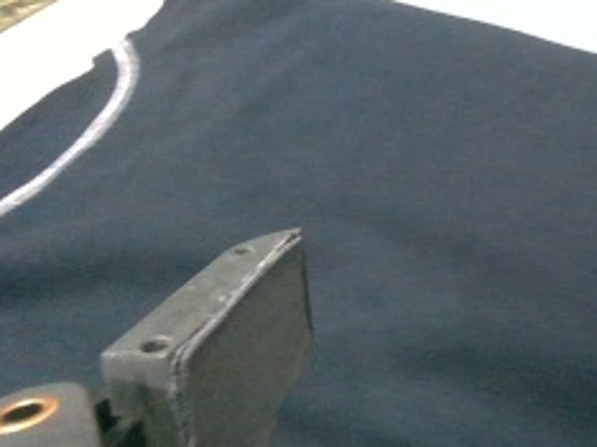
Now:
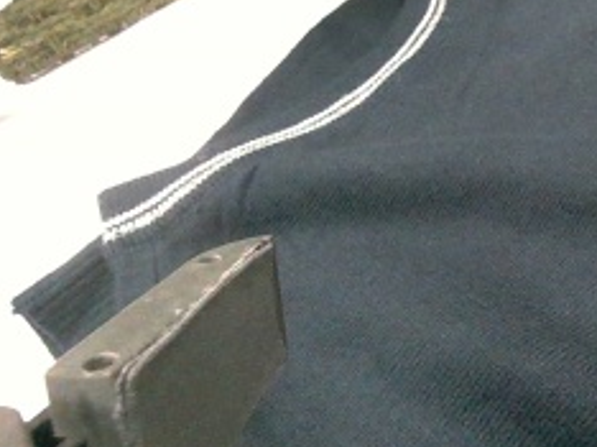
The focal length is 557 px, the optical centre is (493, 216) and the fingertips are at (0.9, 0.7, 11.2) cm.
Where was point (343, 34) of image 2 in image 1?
[37, 128]
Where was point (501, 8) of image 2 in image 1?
[178, 94]
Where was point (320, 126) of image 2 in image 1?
out of view
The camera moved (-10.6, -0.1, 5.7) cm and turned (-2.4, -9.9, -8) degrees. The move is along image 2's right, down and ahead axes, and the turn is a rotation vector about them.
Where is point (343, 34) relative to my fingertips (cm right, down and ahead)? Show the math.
Same point in image 1: (37, 128)
Lens distortion: small
Corrected for the turn = (37, 128) rotated by (2.4, 9.9, 8) degrees = (191, 65)
Shift in x = 191 - 343 = -152 px
Pixels from centre = 191 - 493 = -302 px
Depth = (focal length * move right - pixels from centre * move ahead) / shift = (557 * (-10.6) - (-302) * 5.7) / (-152) = (-5904.2 - (-1721.4)) / (-152) = -4182.8 / (-152) = 27.5 cm
Right of the camera = (x - centre x) * depth / focal length = (343 - 493) * 27.5 / 557 = -7.4 cm
Down from the camera = (y - centre y) * depth / focal length = (34 - 216) * 27.5 / 557 = -9.0 cm
Offset = (right, down, depth) - fingertips = (-7.4, -9.0, 27.5) - (0.9, 0.7, 11.2) = (-8.3, -9.7, 16.3) cm
Between the fingers? no
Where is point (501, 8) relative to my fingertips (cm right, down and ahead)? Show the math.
Same point in image 1: (178, 94)
Lens distortion: small
Corrected for the turn = (178, 94) rotated by (2.4, 9.9, 8) degrees = (312, 46)
Shift in x = 312 - 501 = -189 px
Pixels from centre = 312 - 493 = -181 px
Depth = (focal length * move right - pixels from centre * move ahead) / shift = (557 * (-10.6) - (-181) * 5.7) / (-189) = (-5904.2 - (-1031.7)) / (-189) = -4872.5 / (-189) = 25.8 cm
Right of the camera = (x - centre x) * depth / focal length = (501 - 493) * 25.8 / 557 = 0.4 cm
Down from the camera = (y - centre y) * depth / focal length = (8 - 216) * 25.8 / 557 = -9.6 cm
Offset = (right, down, depth) - fingertips = (0.4, -9.6, 25.8) - (0.9, 0.7, 11.2) = (-0.5, -10.3, 14.6) cm
Between the fingers? no
